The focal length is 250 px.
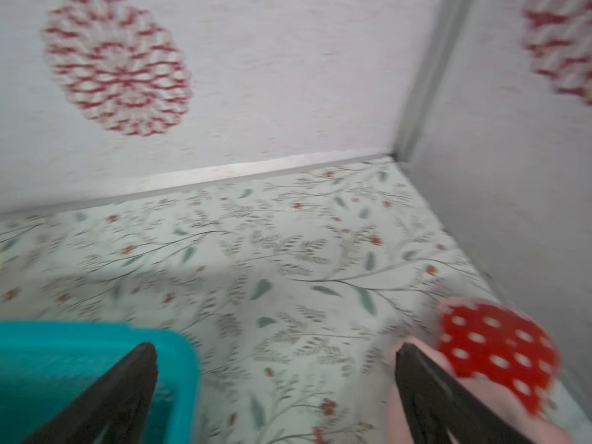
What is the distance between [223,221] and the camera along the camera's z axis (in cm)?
39.0

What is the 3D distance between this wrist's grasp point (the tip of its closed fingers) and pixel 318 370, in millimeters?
200

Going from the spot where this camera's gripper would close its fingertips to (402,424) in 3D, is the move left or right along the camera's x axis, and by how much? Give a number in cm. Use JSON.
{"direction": "right", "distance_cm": 9.3}

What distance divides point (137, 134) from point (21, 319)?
0.282 m

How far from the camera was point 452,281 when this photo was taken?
338 mm

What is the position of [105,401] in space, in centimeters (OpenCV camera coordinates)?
(-5.2, 4.6, 6.5)

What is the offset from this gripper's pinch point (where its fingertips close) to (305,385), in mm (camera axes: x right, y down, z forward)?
(17, 108, 163)

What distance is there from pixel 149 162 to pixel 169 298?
0.251 meters

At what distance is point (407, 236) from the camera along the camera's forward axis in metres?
0.379

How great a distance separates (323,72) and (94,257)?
438 millimetres

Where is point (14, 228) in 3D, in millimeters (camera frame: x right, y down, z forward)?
(-462, 11, 372)

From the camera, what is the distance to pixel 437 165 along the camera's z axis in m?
0.462

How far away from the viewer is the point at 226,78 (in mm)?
365

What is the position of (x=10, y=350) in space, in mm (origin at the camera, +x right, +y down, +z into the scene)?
(-222, 94, 178)

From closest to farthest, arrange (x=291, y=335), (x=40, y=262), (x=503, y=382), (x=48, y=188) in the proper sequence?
(x=503, y=382) < (x=291, y=335) < (x=40, y=262) < (x=48, y=188)

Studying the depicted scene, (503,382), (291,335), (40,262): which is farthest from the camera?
(40,262)

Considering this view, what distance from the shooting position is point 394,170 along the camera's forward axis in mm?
469

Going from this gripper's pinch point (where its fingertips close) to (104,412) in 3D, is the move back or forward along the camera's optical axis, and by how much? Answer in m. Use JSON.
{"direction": "back", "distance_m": 0.031}

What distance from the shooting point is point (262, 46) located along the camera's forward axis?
1.140 ft

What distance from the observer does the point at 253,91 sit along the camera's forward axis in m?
0.389

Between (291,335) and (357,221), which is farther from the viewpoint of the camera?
(357,221)

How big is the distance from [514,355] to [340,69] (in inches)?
15.32

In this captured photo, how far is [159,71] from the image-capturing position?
13.26 inches

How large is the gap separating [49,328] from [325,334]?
252 millimetres

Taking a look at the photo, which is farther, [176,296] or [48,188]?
[48,188]

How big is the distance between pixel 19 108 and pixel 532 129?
67.4 cm

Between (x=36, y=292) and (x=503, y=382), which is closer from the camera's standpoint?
(x=503, y=382)
